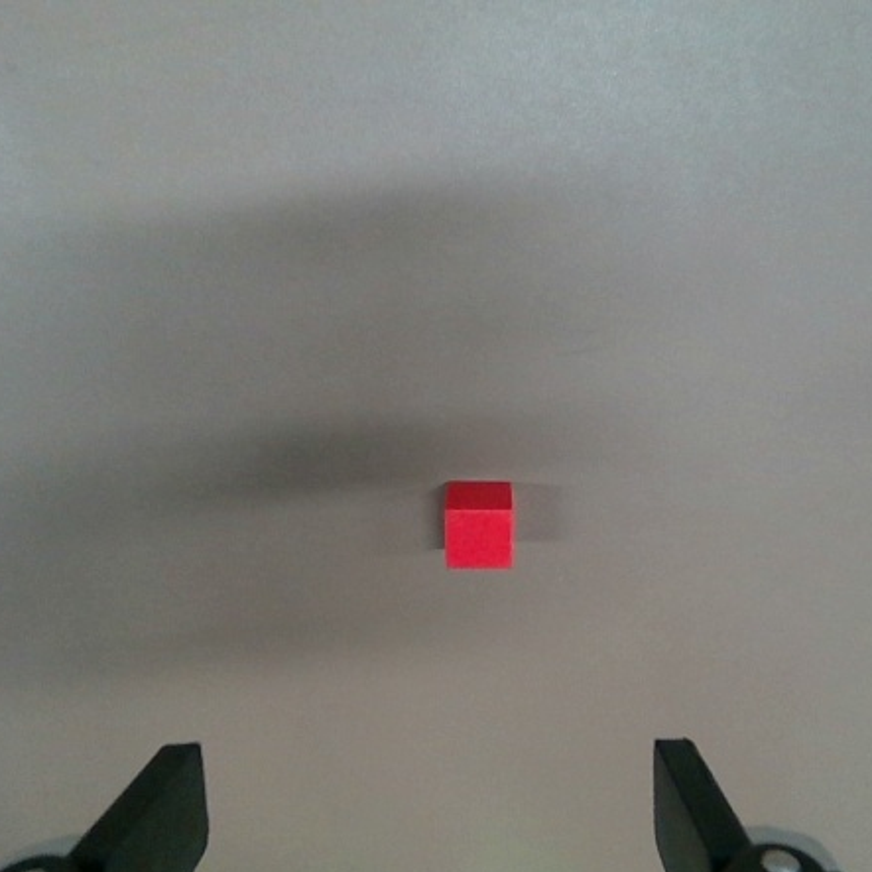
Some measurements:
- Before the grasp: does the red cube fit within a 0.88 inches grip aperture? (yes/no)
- No
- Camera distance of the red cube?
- 15.4 inches
